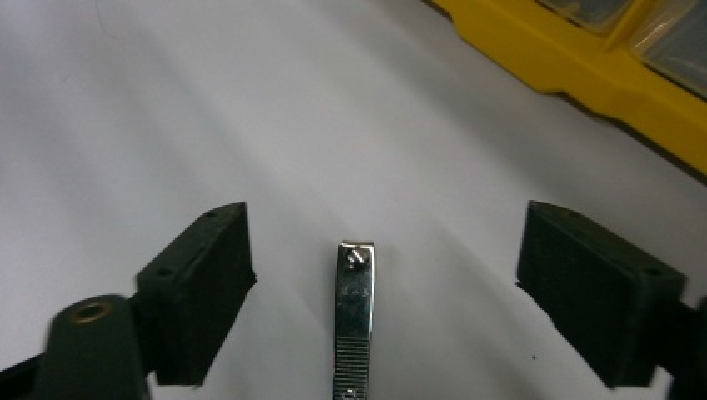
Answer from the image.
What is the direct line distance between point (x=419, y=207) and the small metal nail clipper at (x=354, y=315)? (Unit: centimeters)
4.7cm.

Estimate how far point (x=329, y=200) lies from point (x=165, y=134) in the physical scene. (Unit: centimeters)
7.6cm.

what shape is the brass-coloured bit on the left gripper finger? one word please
round

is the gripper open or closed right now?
it's open.

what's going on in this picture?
a shiny metal nail clipper lies on a pale surface between two dark gripper fingers, with part of a yellow case in the top right corner.

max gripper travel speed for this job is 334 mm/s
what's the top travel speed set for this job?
334 mm/s

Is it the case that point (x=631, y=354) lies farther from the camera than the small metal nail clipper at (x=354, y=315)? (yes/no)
No.

